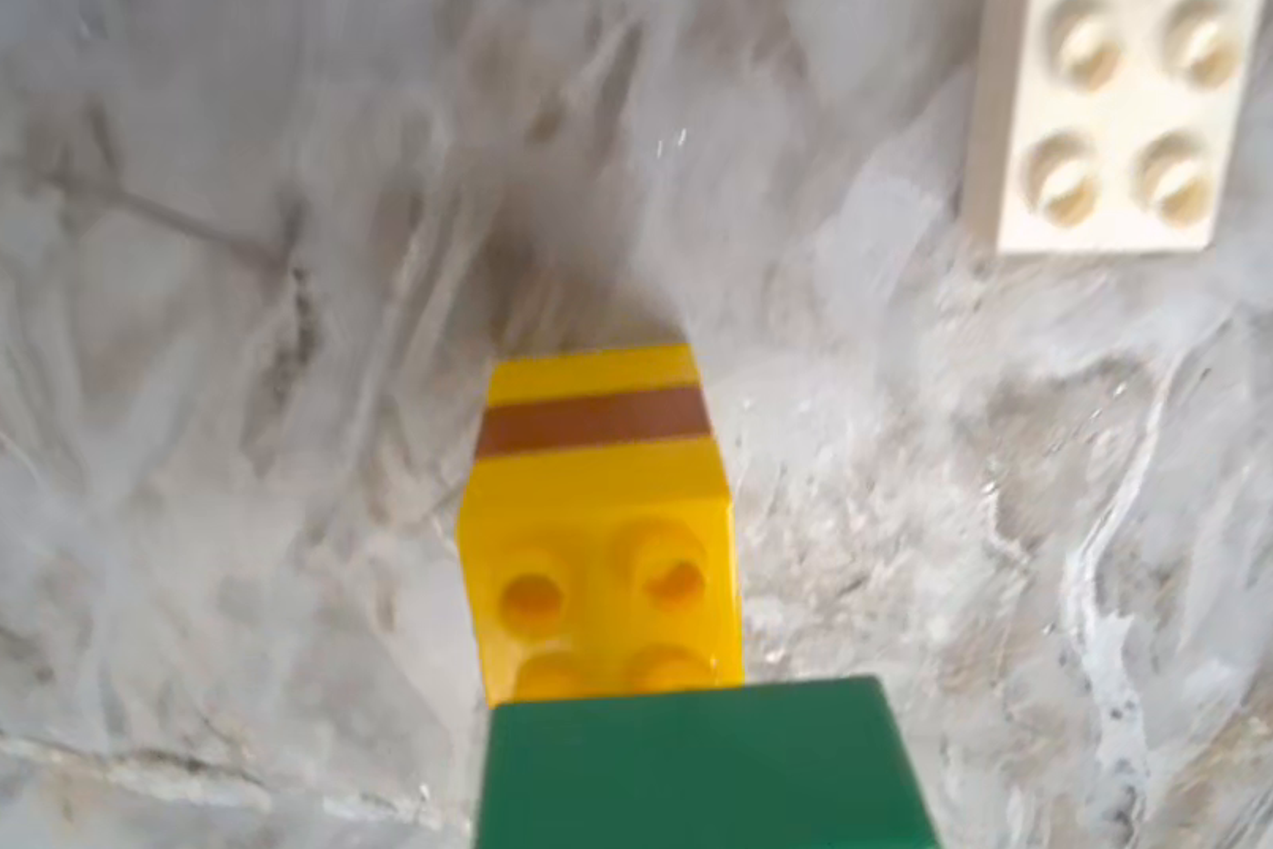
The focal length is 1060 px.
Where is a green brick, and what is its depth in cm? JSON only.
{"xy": [698, 838], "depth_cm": 7.1}
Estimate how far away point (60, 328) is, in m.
0.16
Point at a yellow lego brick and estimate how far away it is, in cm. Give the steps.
Position in the image: (593, 503)
Opposite edges: (457, 537), (730, 513)
Size in the image = √((730 − 457)² + (537 − 513)²) = 274 px
True size ≈ 3.2 cm
Depth = focal length × true size ÷ size in the image = 1060 × 3.2 ÷ 274 = 12.4 cm
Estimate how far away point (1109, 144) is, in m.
0.15
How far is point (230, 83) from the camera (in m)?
0.15
